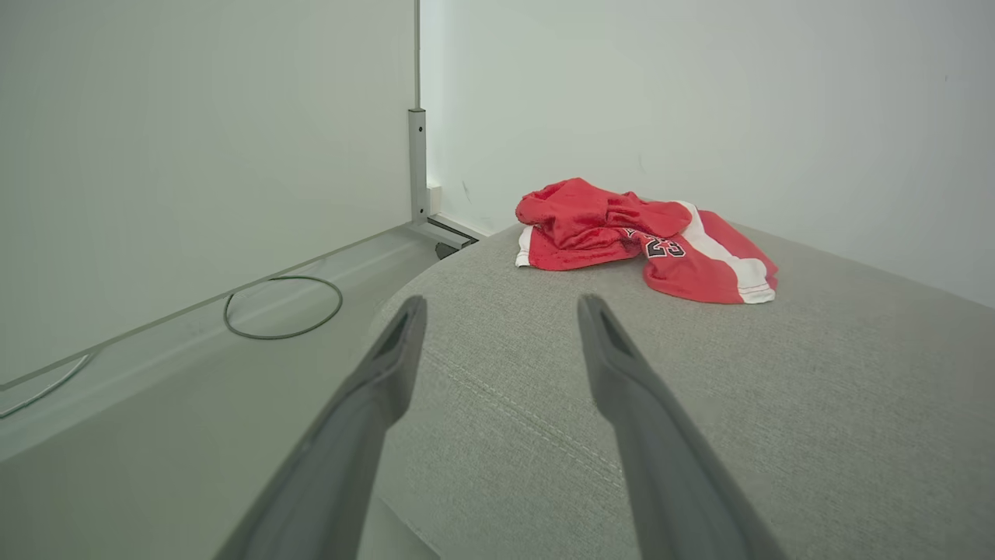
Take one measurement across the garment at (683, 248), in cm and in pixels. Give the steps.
Actual size ≈ 26.8 cm
Edges: (517, 216), (775, 266)
Size in the image = √((775 - 517)² + (266 - 216)²) = 263 px
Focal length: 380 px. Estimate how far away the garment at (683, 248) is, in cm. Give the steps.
Distance from the camera = focal length × actual size / size in the image = 380 × 26.8 / 263 = 38.7 cm
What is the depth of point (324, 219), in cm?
85.6
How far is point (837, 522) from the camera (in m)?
0.204
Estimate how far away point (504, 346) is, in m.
0.310
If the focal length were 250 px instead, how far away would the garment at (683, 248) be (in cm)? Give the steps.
Distance from the camera = focal length × actual size / size in the image = 250 × 26.8 / 263 = 25.5 cm
